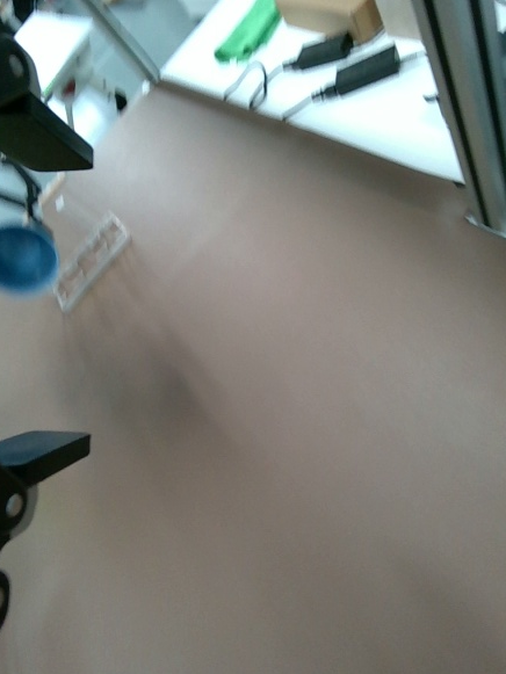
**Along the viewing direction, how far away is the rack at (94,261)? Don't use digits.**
Forty-one inches.

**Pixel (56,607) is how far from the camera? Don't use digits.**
Twenty-six inches.

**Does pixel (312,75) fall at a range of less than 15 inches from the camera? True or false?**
False.

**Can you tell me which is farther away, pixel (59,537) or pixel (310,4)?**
Pixel (310,4).

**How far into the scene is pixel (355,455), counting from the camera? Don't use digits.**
Twenty inches.

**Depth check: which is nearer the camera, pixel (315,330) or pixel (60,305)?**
Pixel (315,330).

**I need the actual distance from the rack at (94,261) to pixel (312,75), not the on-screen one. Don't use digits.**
Twenty-four inches.

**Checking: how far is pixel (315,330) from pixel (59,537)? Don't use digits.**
Twenty-one inches.

